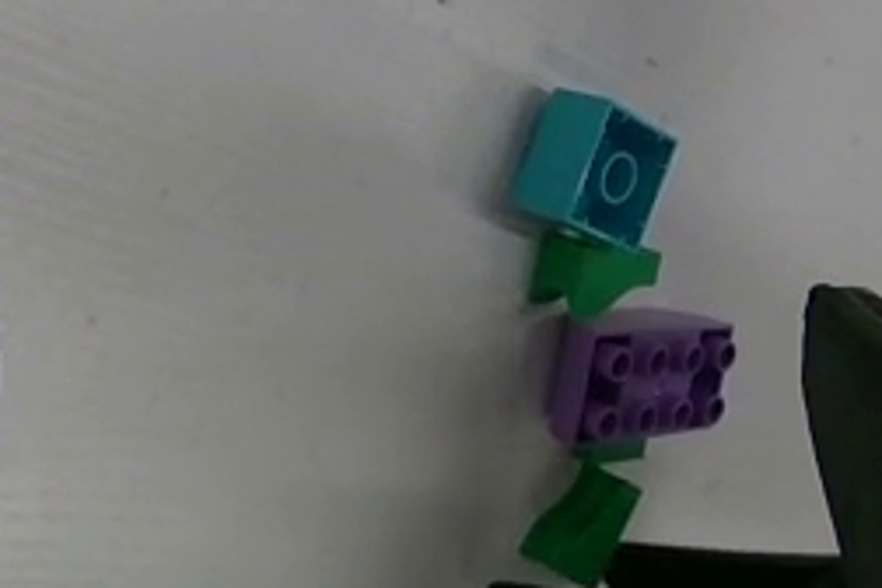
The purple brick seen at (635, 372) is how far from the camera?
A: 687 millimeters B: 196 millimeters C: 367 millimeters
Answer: C
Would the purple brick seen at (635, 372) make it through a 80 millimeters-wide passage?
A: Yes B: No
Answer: A
